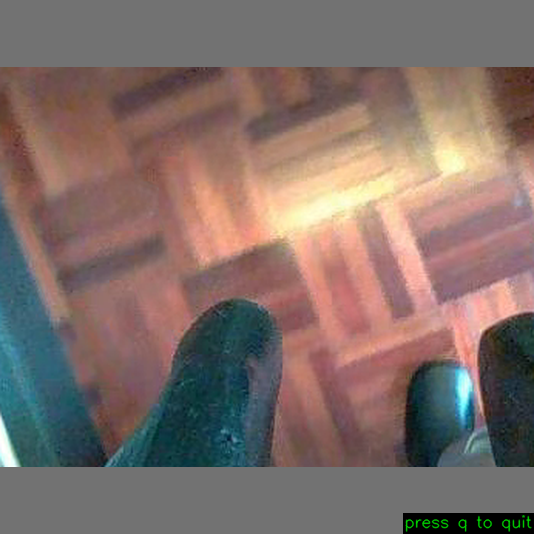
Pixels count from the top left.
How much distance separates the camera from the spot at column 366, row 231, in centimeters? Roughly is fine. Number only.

67

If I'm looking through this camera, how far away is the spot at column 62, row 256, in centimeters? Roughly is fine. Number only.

72

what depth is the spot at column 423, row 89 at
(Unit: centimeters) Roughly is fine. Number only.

65

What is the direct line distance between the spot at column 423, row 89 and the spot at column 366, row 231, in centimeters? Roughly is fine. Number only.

16

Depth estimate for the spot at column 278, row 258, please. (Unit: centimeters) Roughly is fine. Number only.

68

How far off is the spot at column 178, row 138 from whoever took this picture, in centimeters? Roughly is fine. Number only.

69

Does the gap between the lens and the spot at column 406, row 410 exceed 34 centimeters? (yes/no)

Yes.

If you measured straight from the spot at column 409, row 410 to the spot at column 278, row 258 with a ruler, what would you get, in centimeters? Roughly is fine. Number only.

21

